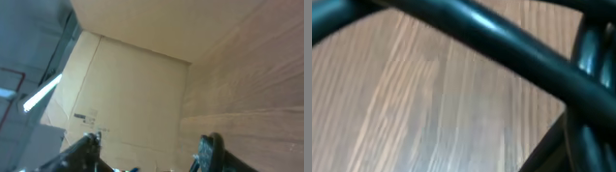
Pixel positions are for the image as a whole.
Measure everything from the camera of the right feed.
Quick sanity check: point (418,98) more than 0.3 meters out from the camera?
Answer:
yes
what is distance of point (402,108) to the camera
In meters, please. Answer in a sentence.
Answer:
Relative to the camera, point (402,108) sits at a depth of 0.402 meters.
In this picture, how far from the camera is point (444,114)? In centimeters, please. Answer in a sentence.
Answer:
Measured from the camera, point (444,114) is 38.6 centimeters away.
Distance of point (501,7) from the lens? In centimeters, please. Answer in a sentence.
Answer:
In camera coordinates, point (501,7) has a depth of 45.1 centimeters.
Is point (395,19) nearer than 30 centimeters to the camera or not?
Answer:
no
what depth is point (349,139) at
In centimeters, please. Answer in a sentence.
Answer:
Looking through the camera, point (349,139) is about 39.5 centimeters away.
